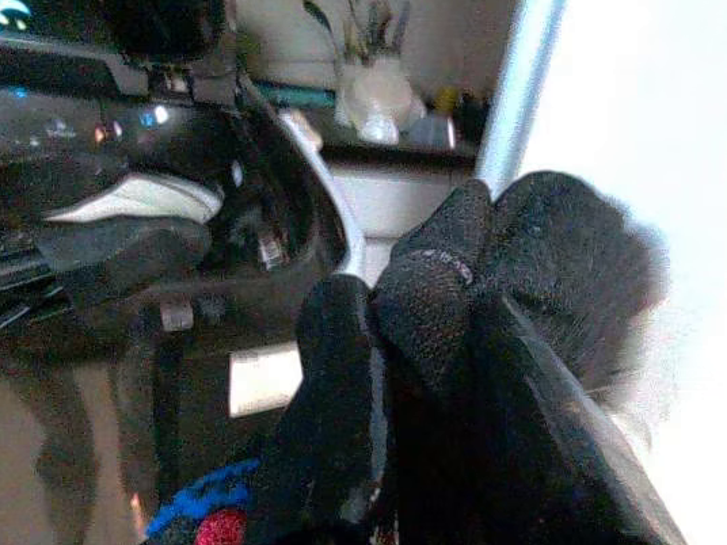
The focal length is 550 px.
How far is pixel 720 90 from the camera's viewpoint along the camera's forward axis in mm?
205

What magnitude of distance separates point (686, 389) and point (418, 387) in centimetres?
17.8

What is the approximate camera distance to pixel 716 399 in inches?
7.95

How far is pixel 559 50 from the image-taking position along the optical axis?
274mm

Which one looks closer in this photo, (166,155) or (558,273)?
(558,273)

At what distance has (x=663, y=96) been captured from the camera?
0.227 meters

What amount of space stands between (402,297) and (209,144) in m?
0.580

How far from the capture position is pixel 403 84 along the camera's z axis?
998 mm

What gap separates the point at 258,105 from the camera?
2.029ft

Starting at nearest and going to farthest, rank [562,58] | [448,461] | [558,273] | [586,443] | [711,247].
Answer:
[586,443], [448,461], [558,273], [711,247], [562,58]

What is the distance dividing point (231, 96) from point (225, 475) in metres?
0.588

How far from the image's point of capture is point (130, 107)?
1.974ft

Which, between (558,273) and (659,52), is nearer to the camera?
(558,273)

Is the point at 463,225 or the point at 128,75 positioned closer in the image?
the point at 463,225

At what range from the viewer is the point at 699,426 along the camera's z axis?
0.681 feet

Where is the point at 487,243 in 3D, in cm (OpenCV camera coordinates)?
(2.6, -0.6, 11.4)

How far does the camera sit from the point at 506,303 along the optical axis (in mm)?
94

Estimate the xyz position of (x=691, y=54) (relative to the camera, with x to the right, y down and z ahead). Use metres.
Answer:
(0.129, -0.086, 0.216)

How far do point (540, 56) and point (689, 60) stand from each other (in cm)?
8.2

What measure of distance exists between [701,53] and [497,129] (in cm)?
11.1

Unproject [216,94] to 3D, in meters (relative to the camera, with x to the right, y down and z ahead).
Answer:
(-0.159, -0.193, 0.605)

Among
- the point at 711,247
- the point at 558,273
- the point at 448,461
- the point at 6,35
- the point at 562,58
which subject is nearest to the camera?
the point at 448,461

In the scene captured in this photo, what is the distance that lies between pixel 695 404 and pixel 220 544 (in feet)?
0.666
